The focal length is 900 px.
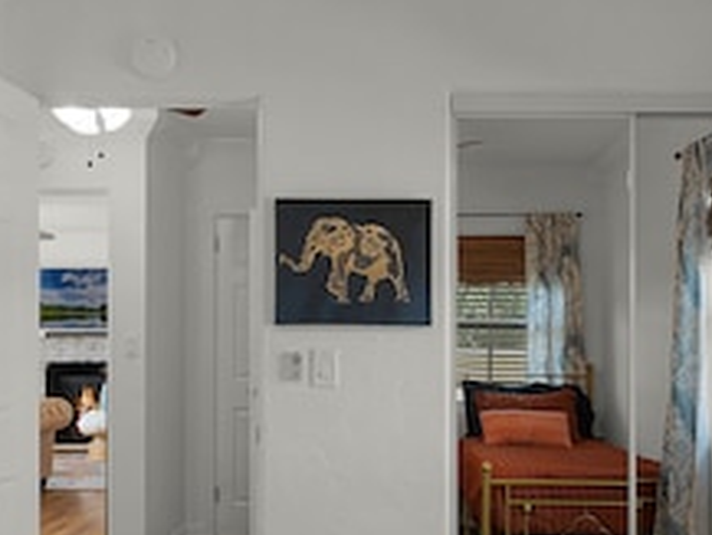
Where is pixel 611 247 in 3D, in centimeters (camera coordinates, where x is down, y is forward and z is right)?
(-6, 310, 89)

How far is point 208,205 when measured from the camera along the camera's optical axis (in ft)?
18.7

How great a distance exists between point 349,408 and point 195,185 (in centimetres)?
307

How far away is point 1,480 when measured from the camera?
2.71 metres

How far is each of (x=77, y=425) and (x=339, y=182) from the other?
22.8ft

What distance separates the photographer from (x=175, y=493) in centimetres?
532

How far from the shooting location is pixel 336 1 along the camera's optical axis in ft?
10.2

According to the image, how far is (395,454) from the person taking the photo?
2.97 meters

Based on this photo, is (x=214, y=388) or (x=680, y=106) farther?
(x=214, y=388)

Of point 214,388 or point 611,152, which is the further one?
point 214,388

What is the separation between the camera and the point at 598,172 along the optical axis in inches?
124

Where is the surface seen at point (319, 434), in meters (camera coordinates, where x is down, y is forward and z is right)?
(0.57, 2.99, -0.12)

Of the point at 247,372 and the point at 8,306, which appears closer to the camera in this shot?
the point at 8,306

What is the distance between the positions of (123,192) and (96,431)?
4.05m

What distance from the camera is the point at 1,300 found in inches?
110

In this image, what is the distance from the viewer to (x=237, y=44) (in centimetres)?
312

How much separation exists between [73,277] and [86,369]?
40.0 inches

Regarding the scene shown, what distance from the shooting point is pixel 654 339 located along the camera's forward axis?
10.0 feet

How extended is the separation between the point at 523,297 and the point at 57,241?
7501mm

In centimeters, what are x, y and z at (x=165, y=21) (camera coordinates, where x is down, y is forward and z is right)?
(-82, 313, -64)

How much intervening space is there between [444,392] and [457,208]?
634 mm
